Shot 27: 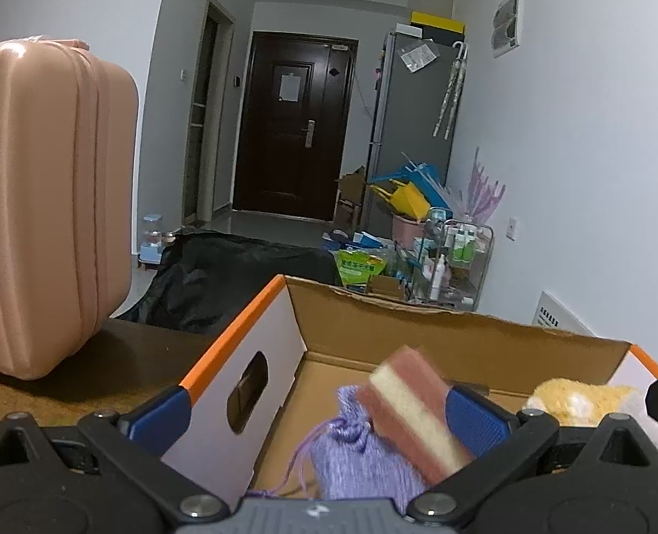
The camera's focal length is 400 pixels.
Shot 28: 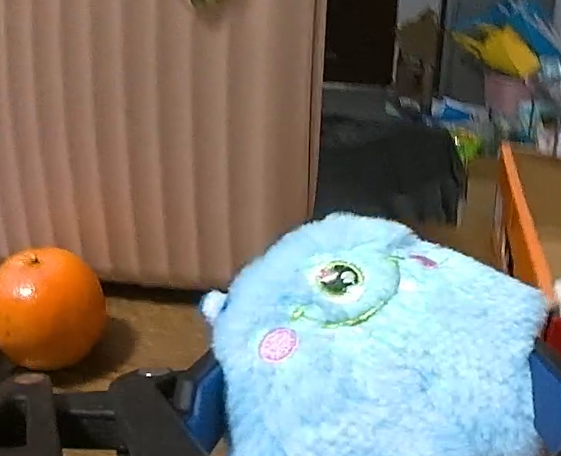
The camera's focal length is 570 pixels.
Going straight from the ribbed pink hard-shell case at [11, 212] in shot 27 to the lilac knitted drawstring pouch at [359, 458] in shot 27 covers 22 cm.
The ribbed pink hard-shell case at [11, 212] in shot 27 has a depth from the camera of 17 cm.
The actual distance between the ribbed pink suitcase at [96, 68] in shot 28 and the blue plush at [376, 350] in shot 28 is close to 22 cm.
